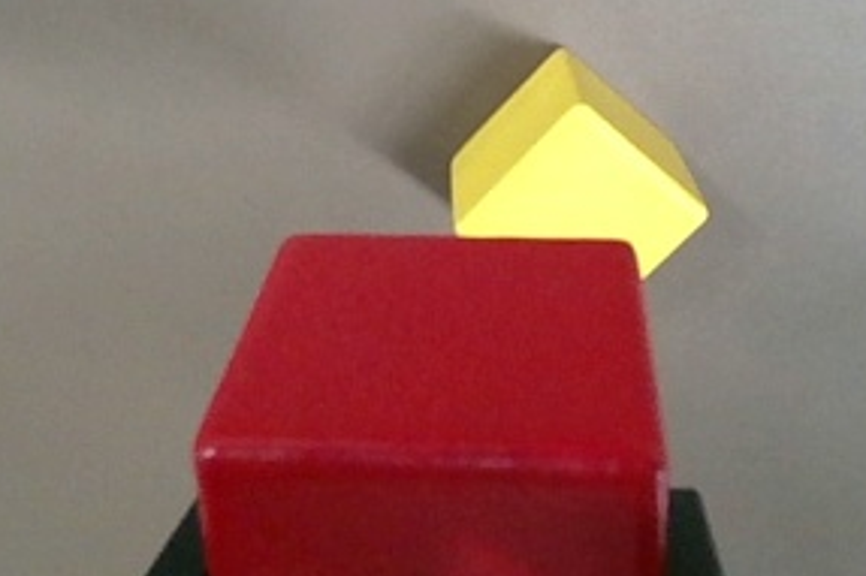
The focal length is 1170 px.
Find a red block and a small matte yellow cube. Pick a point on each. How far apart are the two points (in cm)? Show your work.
Red block: pixel (429, 441), depth ~ 12.0 cm
Small matte yellow cube: pixel (562, 164), depth ~ 29.5 cm
Offset in the image plane ~ 3.3 cm
Depth offset = 29.5 - 12.0 = 17.5 cm
Total distance = sqrt(offset in the image plane**2 + depth offset**2) = sqrt(3.3**2 + 17.5**2) = 17.8 cm
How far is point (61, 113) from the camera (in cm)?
33.6
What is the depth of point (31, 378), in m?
0.368
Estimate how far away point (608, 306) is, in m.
0.144
